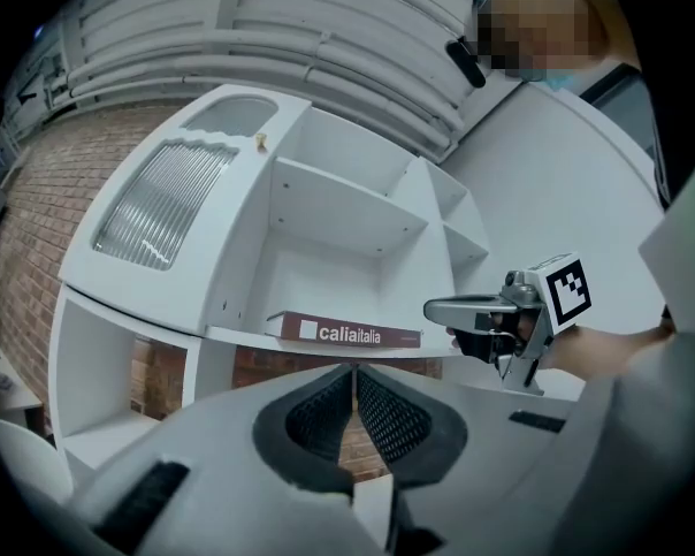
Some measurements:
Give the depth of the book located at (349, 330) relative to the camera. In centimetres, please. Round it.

Approximately 21 cm

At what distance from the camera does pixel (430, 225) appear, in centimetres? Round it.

Approximately 41 cm

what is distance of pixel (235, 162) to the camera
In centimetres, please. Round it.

Approximately 23 cm

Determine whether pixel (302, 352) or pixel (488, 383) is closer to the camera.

Pixel (302, 352)

